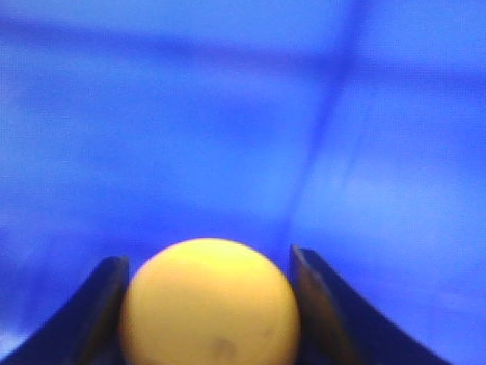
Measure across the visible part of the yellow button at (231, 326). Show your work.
Physical size ≈ 3.4 cm
Edges: (119, 326), (298, 326)
Apparent size = 298 − 119 = 179 px
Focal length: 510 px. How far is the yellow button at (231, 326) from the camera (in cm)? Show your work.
Distance = focal length × physical size ÷ apparent size = 510 × 3.4 ÷ 179 = 9.7 cm
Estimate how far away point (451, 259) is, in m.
0.169
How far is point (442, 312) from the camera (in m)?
0.199
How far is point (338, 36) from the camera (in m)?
0.092
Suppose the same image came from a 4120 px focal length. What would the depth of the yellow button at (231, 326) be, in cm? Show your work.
Distance = focal length × physical size ÷ apparent size = 4120 × 3.4 ÷ 179 = 78.3 cm
